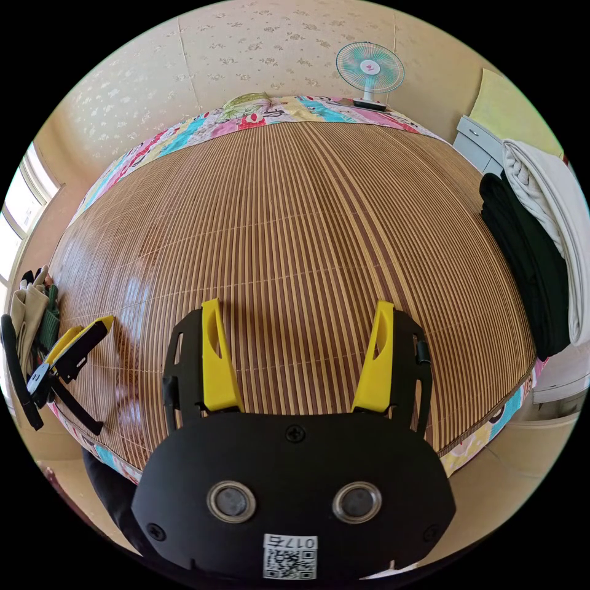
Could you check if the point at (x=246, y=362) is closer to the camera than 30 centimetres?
yes
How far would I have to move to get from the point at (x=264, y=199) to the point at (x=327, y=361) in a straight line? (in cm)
26.3 centimetres
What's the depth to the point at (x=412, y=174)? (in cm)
29.9 centimetres
